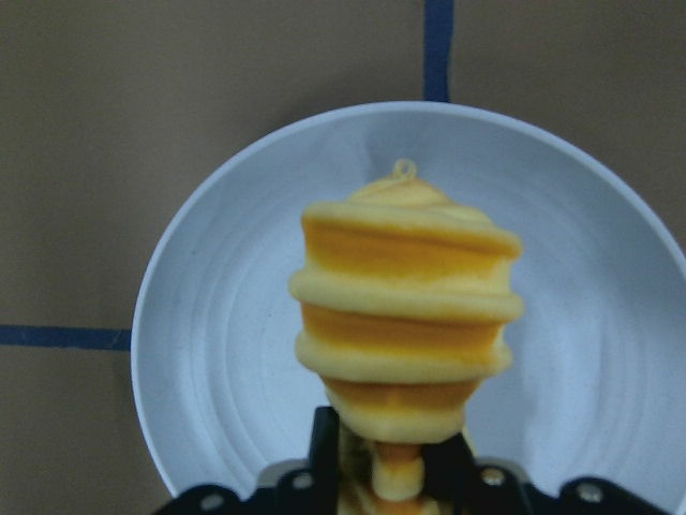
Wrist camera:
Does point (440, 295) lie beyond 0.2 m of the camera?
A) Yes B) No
B)
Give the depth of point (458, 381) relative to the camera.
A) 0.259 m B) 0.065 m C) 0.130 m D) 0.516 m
C)
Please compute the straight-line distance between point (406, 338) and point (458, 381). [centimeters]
1.9 cm
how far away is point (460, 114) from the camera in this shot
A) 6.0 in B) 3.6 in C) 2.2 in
A)
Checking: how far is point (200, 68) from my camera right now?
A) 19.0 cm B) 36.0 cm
A)
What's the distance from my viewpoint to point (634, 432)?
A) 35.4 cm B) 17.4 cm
B)
